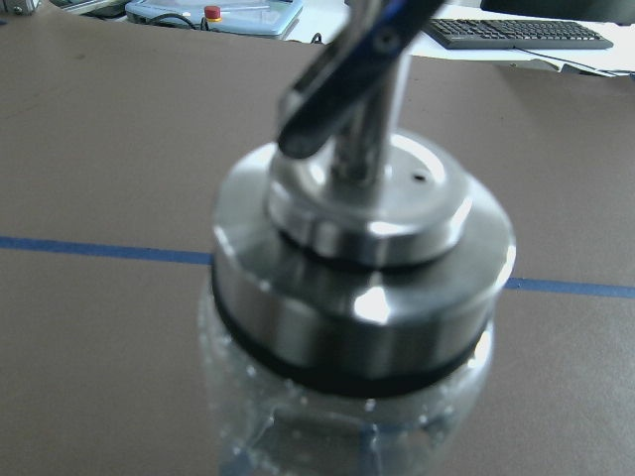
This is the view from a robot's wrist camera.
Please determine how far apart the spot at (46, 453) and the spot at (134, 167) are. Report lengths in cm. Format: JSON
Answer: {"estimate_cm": 21.9}
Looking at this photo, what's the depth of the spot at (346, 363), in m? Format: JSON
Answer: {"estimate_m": 0.068}
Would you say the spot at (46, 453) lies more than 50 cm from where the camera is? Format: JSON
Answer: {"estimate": false}
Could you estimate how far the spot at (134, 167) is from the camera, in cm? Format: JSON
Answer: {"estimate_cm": 35.7}
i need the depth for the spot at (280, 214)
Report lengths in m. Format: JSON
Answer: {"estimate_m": 0.071}
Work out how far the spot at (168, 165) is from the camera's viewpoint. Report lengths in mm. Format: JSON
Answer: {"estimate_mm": 364}
